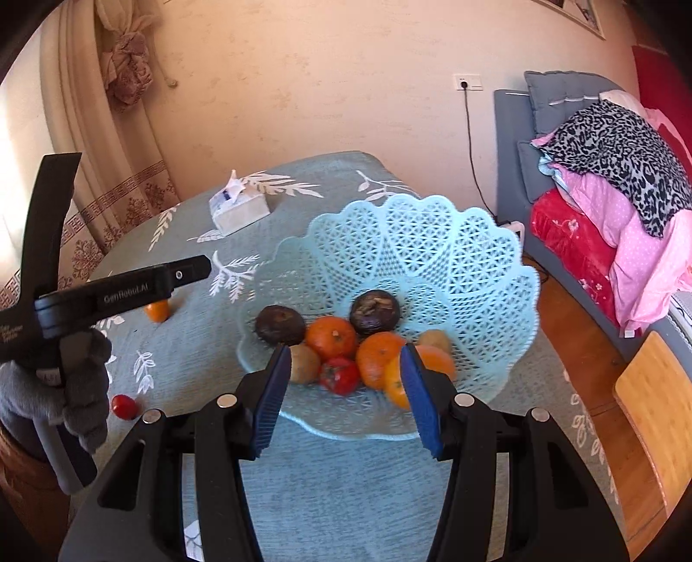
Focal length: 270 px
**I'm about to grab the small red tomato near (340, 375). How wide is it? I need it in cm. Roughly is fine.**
3 cm.

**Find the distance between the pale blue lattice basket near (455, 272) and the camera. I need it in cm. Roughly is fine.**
22 cm.

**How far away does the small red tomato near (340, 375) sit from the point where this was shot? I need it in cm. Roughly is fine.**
16 cm.

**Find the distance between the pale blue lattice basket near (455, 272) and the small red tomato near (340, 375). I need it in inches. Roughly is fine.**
5 in.

